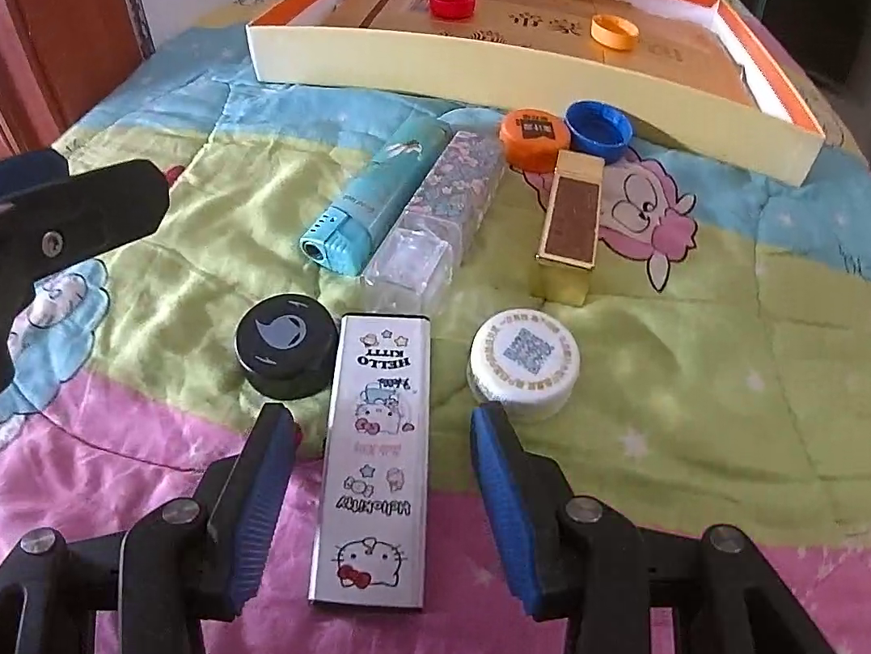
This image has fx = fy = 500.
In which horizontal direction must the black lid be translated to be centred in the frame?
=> right
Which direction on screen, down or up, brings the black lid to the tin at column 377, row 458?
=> down
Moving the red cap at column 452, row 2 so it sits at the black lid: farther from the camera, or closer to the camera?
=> closer
